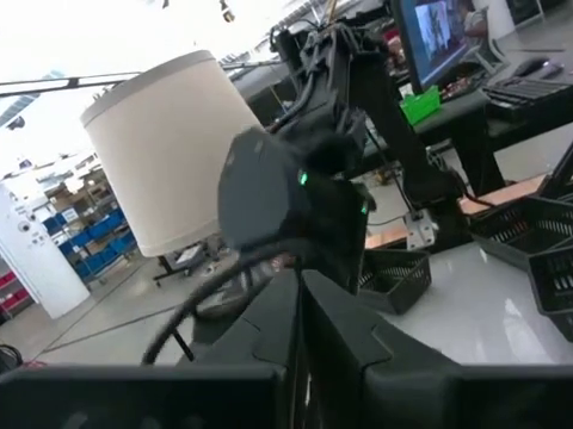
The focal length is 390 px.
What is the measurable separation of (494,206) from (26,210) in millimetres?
5165

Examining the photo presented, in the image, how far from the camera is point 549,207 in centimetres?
57.7

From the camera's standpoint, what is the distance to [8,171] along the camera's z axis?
425.9 centimetres

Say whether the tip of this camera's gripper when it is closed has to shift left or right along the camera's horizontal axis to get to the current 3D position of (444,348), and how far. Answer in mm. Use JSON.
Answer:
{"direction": "right", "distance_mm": 193}

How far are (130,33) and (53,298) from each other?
129.19 inches

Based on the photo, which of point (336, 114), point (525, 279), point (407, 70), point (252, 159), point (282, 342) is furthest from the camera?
point (407, 70)

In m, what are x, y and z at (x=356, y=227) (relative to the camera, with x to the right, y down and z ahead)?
(0.050, 0.009, 0.285)

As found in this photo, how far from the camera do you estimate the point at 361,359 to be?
61mm

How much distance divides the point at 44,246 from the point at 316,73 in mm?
5219

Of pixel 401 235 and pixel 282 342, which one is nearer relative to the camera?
pixel 282 342

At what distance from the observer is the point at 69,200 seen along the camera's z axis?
4.80 metres

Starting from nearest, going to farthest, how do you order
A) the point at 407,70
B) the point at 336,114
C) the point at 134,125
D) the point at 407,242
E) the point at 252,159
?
the point at 252,159
the point at 336,114
the point at 134,125
the point at 407,242
the point at 407,70

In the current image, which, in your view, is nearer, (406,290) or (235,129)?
(235,129)

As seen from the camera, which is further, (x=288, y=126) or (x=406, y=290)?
(x=406, y=290)

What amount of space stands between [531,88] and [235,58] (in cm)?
405.9

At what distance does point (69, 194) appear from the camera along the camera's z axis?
4.80 metres

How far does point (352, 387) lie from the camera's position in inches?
2.50

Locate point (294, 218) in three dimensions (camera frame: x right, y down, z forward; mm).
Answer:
(4, 3, 229)

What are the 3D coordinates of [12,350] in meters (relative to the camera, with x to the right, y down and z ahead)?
(-2.074, 1.035, 2.770)

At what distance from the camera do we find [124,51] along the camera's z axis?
13.015 feet

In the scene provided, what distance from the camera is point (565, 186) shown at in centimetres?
62.9

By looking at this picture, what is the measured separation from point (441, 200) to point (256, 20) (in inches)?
173.52

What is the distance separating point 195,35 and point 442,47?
12.950ft

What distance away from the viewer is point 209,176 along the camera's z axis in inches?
18.20

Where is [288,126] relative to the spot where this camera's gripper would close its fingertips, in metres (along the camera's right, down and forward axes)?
(-0.002, -0.097, 0.230)

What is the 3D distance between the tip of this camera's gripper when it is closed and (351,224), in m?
0.18

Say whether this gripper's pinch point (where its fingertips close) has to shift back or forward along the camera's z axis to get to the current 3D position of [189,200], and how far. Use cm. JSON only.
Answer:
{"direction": "forward", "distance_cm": 34.7}
